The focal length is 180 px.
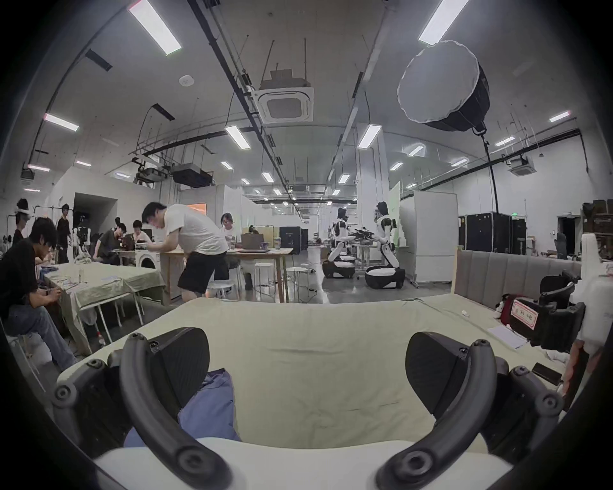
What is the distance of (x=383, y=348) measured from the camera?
0.60 meters

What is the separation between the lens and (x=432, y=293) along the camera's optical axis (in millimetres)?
2467

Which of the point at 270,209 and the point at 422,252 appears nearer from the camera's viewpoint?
the point at 422,252

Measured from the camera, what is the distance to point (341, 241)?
387.6 cm

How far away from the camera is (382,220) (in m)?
2.95

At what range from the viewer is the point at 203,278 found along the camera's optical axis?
1.41 meters

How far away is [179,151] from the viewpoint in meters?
5.71

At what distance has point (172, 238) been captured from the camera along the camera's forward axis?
1.20m

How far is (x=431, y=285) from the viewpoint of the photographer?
2851 millimetres

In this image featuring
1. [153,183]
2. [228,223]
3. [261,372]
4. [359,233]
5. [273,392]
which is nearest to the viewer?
[273,392]

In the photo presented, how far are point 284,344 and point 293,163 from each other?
8667mm

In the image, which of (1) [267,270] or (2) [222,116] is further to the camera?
(2) [222,116]

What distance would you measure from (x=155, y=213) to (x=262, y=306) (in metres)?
1.25

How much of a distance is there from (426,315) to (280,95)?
3.40 m

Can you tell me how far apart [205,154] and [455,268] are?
30.053ft

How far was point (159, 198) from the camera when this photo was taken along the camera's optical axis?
18.673ft

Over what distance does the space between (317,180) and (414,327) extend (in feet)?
29.49

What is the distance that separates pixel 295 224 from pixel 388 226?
5870mm

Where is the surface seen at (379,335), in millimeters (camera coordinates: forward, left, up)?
(709, -325, -403)

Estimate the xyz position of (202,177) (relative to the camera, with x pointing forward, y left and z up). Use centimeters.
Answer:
(585.4, 395.3, 258.1)

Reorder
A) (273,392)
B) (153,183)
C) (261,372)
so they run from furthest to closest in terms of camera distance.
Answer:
(153,183)
(261,372)
(273,392)

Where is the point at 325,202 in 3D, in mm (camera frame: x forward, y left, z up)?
(8128, -828, 1962)

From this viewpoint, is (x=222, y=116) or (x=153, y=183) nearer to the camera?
(x=222, y=116)
